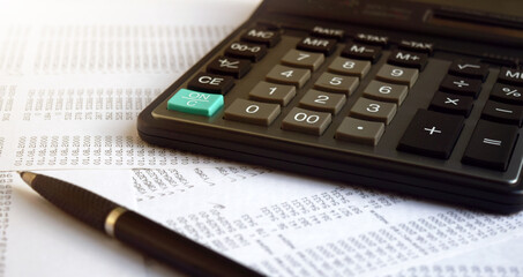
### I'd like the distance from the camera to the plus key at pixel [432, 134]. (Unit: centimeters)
27.3 centimeters

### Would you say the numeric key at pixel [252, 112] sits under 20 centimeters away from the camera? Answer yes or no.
no

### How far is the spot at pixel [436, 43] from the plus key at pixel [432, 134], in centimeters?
6.6 centimeters

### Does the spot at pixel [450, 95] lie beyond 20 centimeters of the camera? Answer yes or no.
yes

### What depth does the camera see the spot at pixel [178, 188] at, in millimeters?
274 millimeters

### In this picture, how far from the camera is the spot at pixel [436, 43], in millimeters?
331 millimeters

